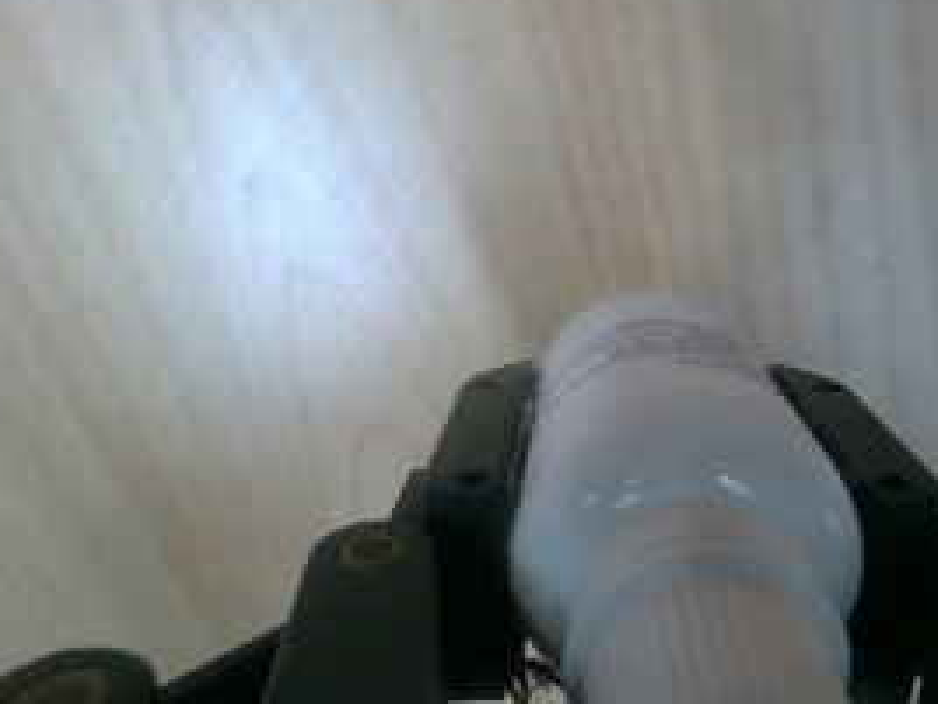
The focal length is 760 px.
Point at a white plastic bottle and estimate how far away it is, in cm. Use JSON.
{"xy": [684, 534], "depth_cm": 6.5}
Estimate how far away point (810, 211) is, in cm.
12.3
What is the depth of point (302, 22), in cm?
10.8
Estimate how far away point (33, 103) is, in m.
0.11
